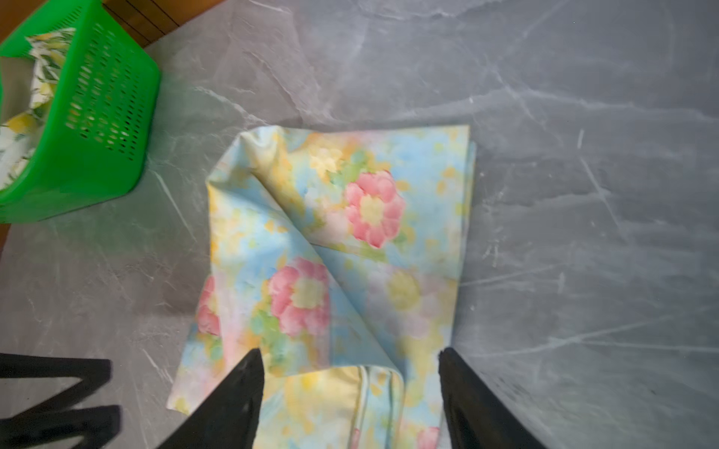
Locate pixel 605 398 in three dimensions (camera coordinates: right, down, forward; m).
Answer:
(0.127, 0.085, 0.126)

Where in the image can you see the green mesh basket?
(97, 116)

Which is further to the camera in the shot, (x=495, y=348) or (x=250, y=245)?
(x=250, y=245)

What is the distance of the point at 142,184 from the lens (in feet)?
1.069

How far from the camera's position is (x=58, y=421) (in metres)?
0.123

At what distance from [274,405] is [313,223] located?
121 mm

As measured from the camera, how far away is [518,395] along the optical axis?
139 mm

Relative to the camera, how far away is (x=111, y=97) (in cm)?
29.5

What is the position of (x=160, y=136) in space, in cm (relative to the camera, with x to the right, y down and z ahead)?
(-25.3, -10.1, 33.5)

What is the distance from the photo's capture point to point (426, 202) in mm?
157

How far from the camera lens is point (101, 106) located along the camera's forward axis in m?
0.284

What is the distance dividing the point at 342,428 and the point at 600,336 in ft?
0.500

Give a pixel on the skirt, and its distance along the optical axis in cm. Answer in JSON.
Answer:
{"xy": [350, 240], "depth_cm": 18.3}

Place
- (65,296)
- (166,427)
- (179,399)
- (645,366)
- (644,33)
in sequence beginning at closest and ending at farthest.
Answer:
(645,366), (644,33), (179,399), (166,427), (65,296)

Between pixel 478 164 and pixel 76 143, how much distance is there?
0.380 meters

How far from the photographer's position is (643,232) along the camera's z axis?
0.441 feet

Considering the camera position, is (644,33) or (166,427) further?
(166,427)

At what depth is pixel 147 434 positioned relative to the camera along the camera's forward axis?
231 millimetres

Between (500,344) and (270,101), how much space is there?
283mm
